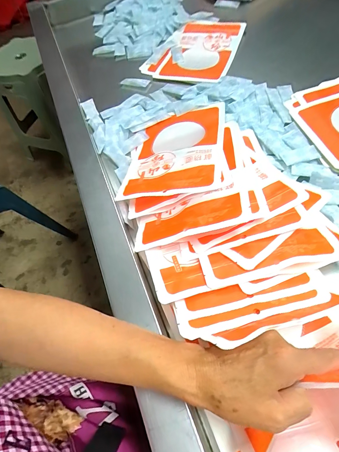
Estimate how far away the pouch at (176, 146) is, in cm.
47.1
